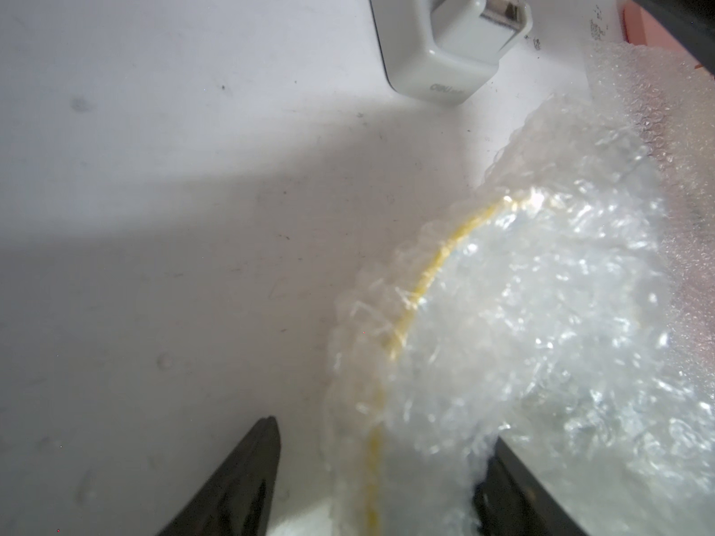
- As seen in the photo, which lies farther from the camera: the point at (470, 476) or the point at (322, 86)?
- The point at (322, 86)
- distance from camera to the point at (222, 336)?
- 9.3 cm
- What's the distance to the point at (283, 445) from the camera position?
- 10.0 cm
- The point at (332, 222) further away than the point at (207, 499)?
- Yes
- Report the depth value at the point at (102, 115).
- 8.1 cm
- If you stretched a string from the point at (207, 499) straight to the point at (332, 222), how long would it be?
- 8.0 cm
